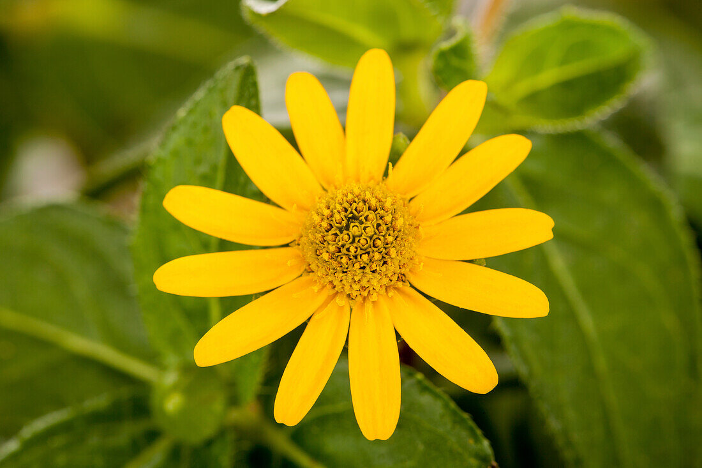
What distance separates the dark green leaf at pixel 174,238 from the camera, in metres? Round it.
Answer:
Roughly 0.09 m from the viewpoint.
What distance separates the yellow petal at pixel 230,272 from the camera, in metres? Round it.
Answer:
Roughly 0.08 m from the viewpoint.
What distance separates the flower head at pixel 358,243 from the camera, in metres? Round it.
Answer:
Roughly 0.08 m from the viewpoint.
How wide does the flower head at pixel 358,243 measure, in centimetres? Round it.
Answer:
Around 3 cm across.
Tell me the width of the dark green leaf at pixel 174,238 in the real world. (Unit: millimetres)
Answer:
I'd say 11 mm.
